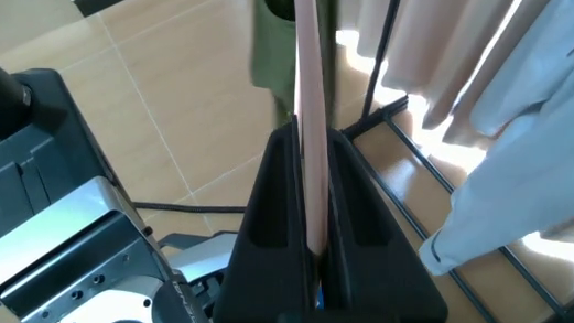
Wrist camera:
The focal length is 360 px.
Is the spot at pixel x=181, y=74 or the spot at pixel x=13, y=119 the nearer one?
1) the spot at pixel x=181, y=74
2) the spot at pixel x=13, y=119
2
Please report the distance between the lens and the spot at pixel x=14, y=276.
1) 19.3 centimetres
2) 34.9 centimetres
2
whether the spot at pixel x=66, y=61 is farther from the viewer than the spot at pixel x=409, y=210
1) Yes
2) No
1
